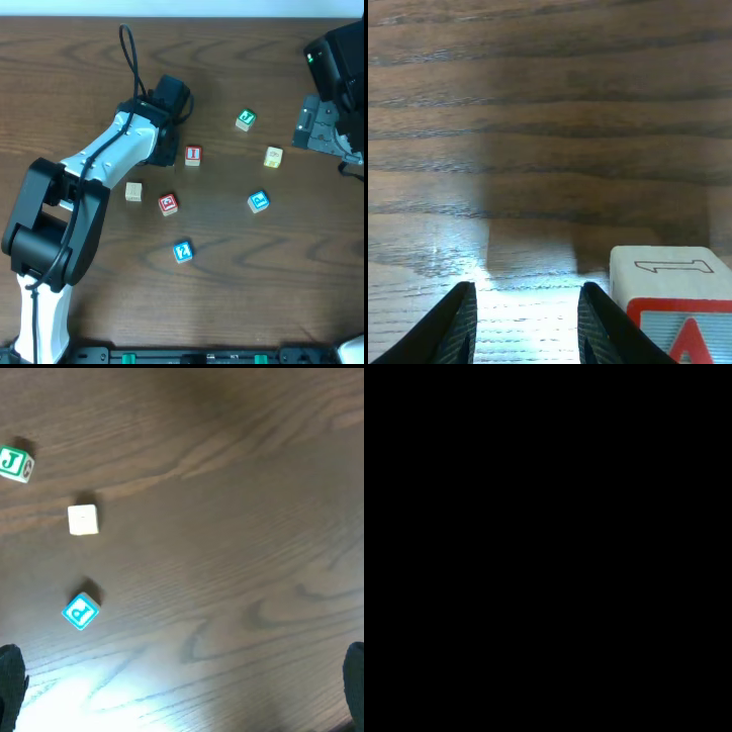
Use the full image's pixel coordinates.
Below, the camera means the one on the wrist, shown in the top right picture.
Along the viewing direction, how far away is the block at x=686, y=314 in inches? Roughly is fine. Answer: 3 in
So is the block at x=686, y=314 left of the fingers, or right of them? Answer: Right
